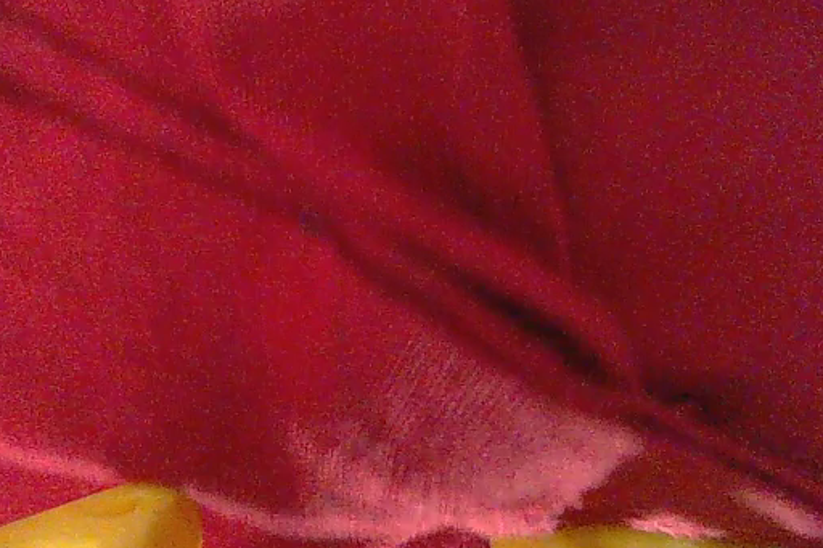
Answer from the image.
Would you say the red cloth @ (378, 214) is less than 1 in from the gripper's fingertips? Nope
